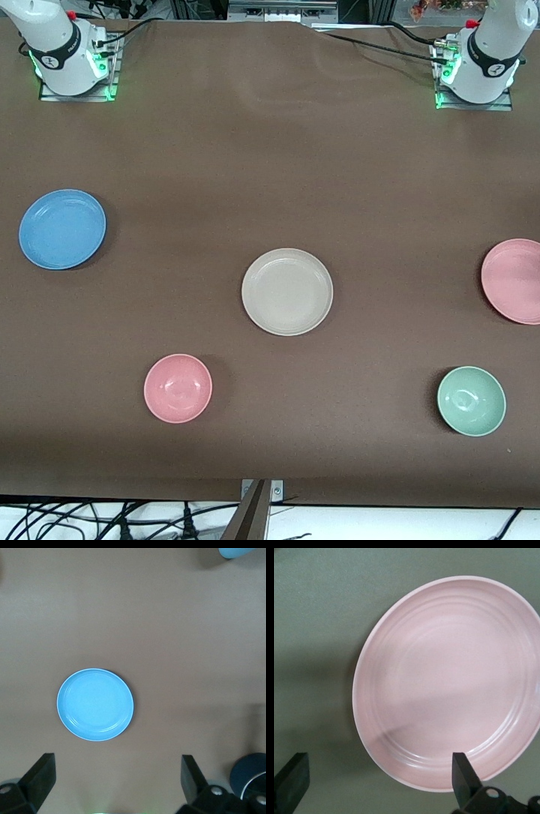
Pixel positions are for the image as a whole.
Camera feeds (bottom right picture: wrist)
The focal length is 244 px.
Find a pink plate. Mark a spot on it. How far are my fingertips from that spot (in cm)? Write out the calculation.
Where the fingertips would meet: at (381, 758), depth ≈ 16.4 cm
Pink plate: at (457, 676), depth ≈ 23.9 cm
Ahead = object depth - fingertip depth = 23.9 - 16.4 = 7.5 cm
Right of the fingertips ≈ 7.0 cm
Down from the fingertips ≈ -5.2 cm
Distance = √(ahead² + right² + down²) = √(7.5² + 7.0² + (-5.2)²) = 11.5 cm
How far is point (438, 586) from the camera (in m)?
0.20
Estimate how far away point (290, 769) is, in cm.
12.8
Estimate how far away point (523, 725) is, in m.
0.25
